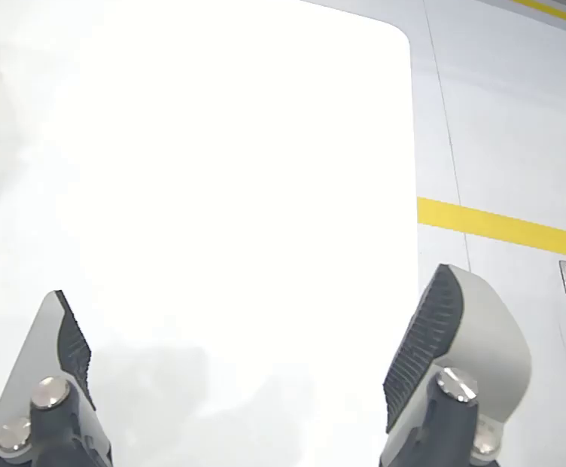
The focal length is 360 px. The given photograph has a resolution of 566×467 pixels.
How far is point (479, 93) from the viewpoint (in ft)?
4.66

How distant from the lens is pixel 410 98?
1.240 feet

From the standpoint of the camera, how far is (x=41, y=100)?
0.29 metres

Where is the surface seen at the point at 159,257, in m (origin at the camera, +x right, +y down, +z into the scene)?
(-0.087, 0.019, 0.245)

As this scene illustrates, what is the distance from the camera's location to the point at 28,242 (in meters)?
0.23

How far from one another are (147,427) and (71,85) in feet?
0.92

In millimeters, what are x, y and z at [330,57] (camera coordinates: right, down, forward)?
(47, -178, 382)

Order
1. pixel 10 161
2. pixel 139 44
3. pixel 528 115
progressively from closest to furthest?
pixel 10 161
pixel 139 44
pixel 528 115

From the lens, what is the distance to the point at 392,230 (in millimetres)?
292

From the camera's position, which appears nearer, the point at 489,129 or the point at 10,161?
the point at 10,161

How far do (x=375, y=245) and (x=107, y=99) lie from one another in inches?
9.97

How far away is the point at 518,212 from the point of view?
1.14 meters

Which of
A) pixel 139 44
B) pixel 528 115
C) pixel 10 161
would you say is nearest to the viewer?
pixel 10 161

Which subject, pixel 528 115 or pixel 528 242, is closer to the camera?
pixel 528 242

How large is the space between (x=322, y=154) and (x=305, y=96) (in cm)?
7.0

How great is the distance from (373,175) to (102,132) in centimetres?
22.6

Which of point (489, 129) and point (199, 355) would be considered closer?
point (199, 355)

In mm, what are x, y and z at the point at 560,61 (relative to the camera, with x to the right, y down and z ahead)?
(1253, -775, 1674)

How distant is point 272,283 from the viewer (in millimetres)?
251

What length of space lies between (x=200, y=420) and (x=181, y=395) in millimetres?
18

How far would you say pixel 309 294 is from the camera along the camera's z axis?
253mm

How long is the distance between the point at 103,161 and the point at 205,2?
0.23 m

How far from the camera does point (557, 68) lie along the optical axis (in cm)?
163.9
